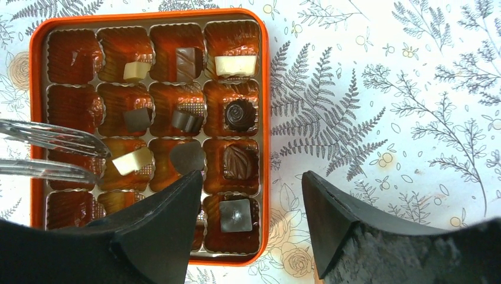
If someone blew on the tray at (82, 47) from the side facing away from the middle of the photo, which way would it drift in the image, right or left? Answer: right
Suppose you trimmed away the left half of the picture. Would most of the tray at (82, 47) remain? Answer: no
